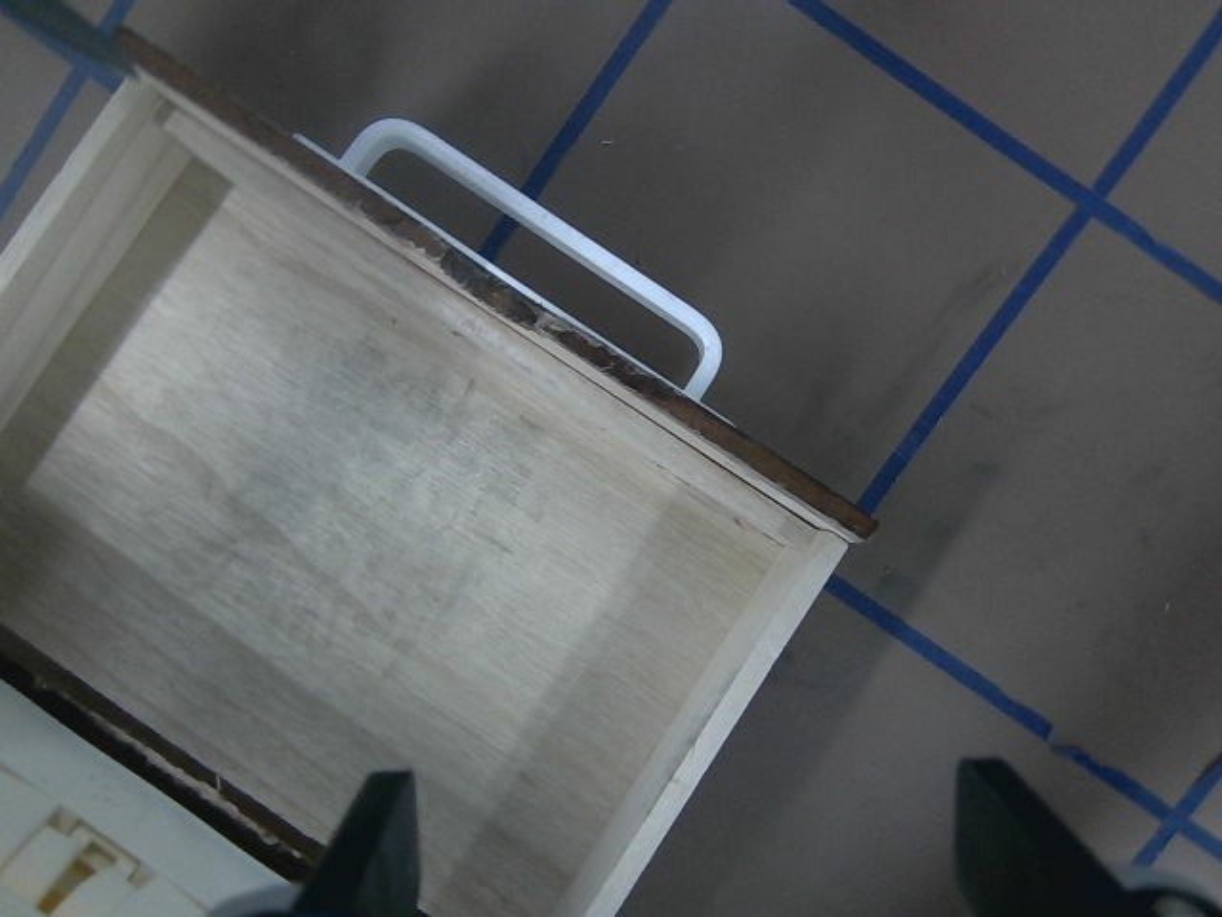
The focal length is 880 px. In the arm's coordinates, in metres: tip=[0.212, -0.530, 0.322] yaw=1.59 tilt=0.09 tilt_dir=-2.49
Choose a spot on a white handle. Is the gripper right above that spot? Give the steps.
White handle: pixel (388, 134)
Where the gripper would land: (671, 582)
Error right in the picture ≈ -0.108 m
Error up in the picture ≈ 0.184 m
Picture right, in the arm's axes = (cos(yaw), sin(yaw)) = (cos(1.59), sin(1.59)) = (-0.019, 1.000)
Picture up, in the arm's axes = (-sin(yaw), cos(yaw)) = (-1.000, -0.019)
Move = error right × picture right + error up × picture up = -0.108 × (-0.019, 1.000) + 0.184 × (-1.000, -0.019) = (-0.182, -0.111) m
New position = tip + move = (0.212, -0.530) + (-0.182, -0.111) = (0.030, -0.641) m
Length of the move = √((-0.182)² + (-0.111)²) = 0.213 m
Lined up (within 0.02 m)? 0.213 ≥ 0.02, so no
